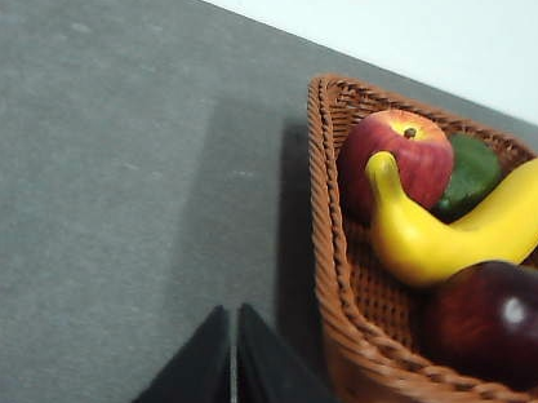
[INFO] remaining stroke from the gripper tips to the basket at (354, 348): 77 mm
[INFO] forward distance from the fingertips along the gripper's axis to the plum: 120 mm
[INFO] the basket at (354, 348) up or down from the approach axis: down
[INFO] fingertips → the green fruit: 311 mm
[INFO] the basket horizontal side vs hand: right
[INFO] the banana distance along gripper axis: 197 mm
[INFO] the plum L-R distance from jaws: right by 118 mm
